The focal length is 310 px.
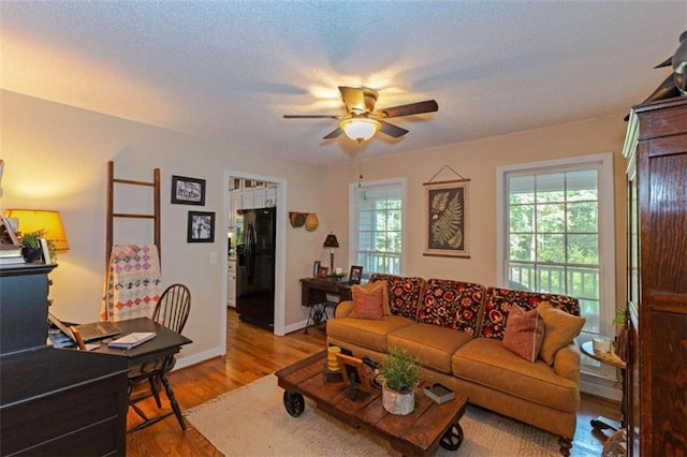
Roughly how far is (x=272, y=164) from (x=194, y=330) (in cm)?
228

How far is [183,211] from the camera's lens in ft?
11.2

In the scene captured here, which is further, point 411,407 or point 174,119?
point 174,119

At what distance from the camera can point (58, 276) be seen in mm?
2621

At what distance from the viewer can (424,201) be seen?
4.04 meters

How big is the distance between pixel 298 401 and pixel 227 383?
37.7 inches

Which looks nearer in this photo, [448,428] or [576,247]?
[448,428]

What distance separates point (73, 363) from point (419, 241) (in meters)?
3.55

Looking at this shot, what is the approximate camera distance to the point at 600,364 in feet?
9.32

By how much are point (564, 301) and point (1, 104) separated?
15.7ft

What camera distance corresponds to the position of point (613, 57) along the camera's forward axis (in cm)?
189

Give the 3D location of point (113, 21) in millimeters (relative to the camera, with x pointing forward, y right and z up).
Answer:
(1604, -1180, 1059)

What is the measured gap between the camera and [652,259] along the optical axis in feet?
3.57

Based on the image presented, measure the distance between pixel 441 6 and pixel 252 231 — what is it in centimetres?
403

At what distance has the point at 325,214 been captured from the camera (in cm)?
509

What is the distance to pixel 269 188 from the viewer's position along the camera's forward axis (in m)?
5.07

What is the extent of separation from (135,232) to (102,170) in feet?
2.08

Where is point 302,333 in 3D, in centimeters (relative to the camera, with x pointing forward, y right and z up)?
(456, -60, -153)

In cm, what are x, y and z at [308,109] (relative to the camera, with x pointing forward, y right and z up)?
(271, -30, 103)

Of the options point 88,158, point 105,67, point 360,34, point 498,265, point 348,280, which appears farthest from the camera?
point 348,280

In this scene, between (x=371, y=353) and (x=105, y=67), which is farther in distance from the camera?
(x=371, y=353)

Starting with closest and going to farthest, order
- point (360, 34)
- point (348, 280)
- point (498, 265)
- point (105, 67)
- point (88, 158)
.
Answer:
point (360, 34) → point (105, 67) → point (88, 158) → point (498, 265) → point (348, 280)

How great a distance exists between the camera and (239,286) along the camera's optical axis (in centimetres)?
516
